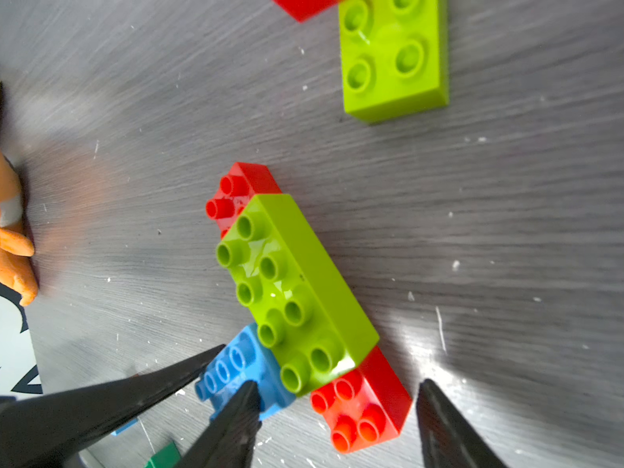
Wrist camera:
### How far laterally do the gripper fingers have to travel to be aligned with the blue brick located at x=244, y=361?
left 4 centimeters

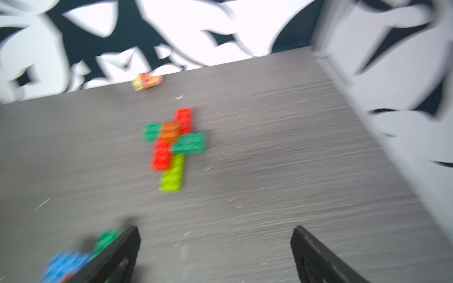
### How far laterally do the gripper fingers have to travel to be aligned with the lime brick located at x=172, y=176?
left 9 centimeters

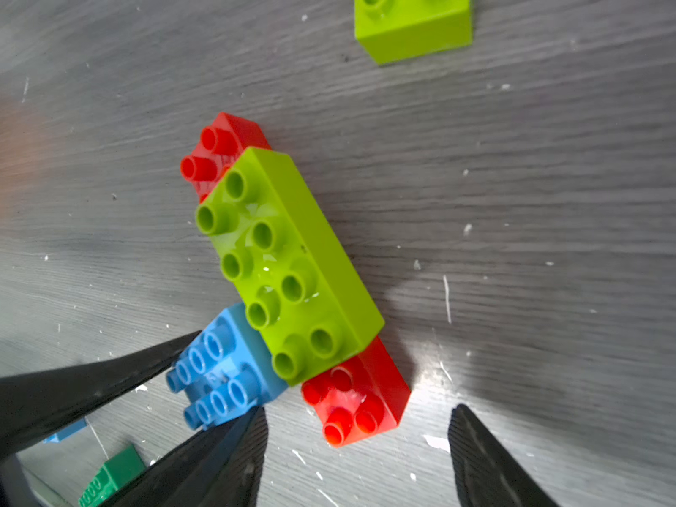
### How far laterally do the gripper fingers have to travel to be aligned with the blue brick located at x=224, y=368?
left 5 centimeters

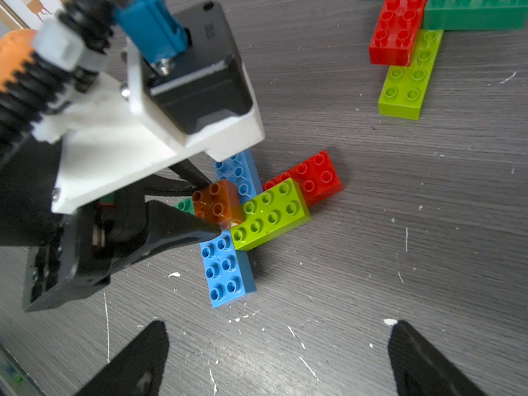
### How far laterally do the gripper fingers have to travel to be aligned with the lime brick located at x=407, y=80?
right 10 centimeters

